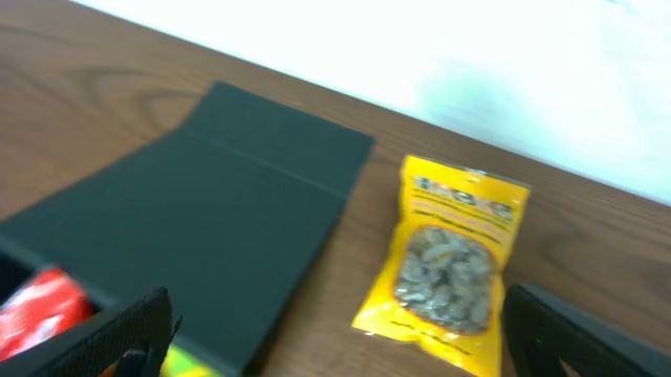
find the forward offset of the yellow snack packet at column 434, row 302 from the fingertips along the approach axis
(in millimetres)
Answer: approximately 130 mm
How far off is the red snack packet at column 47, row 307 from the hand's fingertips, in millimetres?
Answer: approximately 212 mm
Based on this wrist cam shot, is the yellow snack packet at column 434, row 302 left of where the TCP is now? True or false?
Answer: false
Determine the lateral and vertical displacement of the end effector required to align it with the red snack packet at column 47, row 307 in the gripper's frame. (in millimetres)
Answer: 176 mm to the left and 83 mm down
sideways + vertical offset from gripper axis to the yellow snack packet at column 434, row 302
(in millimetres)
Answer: 78 mm to the right and 119 mm down
